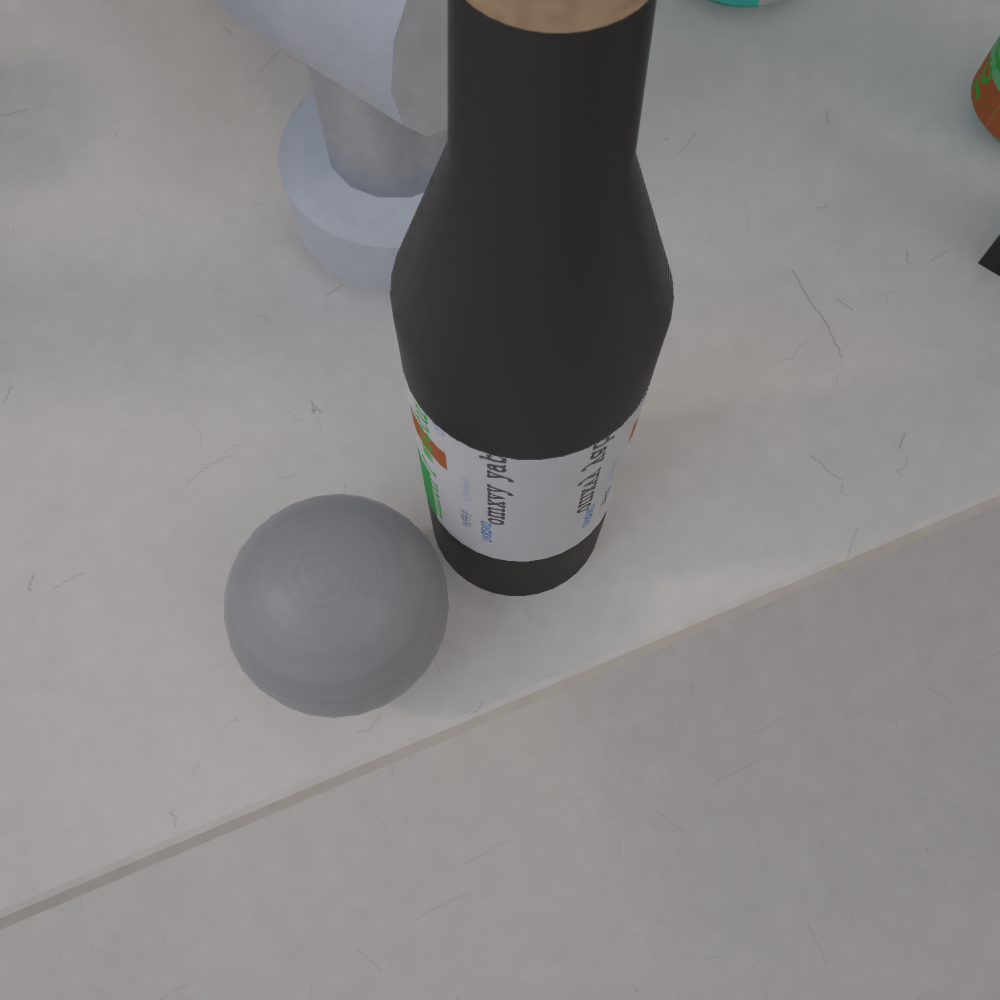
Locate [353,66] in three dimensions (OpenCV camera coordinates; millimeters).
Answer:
(-41, -122, 252)

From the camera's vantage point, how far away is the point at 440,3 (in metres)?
0.243

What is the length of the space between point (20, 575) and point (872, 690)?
0.984m

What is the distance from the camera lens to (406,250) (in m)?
0.177

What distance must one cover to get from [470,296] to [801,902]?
99.8 centimetres

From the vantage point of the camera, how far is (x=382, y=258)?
1.075 feet

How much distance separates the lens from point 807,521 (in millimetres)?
317

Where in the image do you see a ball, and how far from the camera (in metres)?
[336,605], 0.238 metres

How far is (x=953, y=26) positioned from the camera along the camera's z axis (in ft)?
1.329

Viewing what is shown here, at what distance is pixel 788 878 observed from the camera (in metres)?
0.982

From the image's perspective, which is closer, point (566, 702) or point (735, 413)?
point (735, 413)

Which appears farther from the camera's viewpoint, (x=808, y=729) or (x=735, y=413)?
(x=808, y=729)

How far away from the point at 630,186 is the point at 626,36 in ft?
0.114

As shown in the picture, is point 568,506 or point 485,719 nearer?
point 568,506

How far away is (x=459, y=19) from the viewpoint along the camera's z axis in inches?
4.74

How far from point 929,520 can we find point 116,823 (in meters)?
0.291

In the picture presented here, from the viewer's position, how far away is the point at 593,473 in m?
0.219

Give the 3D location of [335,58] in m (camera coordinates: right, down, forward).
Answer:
(-0.047, -0.126, 0.254)
